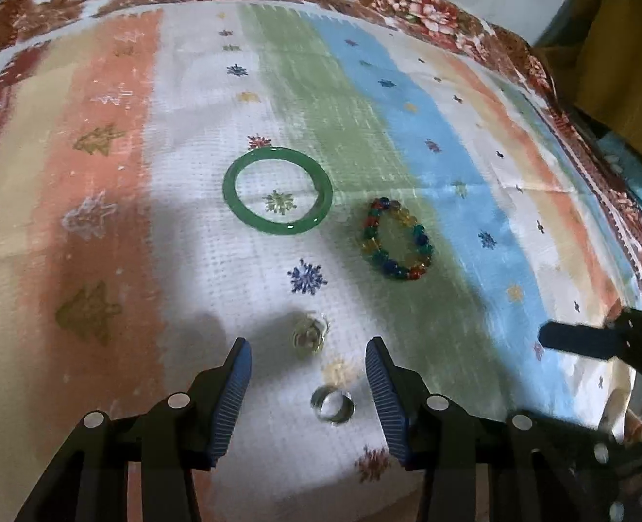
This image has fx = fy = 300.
depth from camera for the striped cloth at (473,146)
(1) 8 cm
(2) 33 cm
(3) 17 cm
(2) 33 cm
is the point at (318,84) further away than 40 cm from cam
(1) Yes
(2) No
(2) No
Can you tell how much farther the camera is from the point at (395,260) than from the point at (84,334)?
(1) 12 cm
(2) 18 cm
(3) 9 cm
(3) 9 cm
closest to cam between the point at (150,41) and the point at (196,304)?
(1) the point at (150,41)
(2) the point at (196,304)
(2) the point at (196,304)
